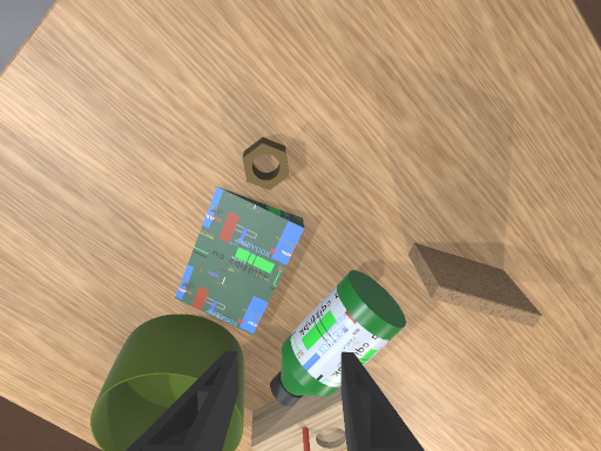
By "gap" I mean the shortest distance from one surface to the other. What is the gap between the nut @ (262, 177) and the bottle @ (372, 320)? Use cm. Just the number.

9.7

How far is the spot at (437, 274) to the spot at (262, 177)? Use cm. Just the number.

15.3

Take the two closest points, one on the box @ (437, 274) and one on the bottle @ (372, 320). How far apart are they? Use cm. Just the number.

3.7

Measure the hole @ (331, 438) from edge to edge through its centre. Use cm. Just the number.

3.0

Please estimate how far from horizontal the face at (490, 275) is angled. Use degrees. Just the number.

90

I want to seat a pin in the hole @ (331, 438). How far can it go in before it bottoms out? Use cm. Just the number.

0.7

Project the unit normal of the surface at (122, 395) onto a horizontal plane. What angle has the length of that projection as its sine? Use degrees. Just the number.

86

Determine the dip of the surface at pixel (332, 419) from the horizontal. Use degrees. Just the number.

0

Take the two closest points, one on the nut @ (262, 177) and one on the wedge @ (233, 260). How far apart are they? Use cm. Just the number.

1.9

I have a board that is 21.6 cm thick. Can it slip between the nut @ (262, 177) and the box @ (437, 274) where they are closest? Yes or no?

no

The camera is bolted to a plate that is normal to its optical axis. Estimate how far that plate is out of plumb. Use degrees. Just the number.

63

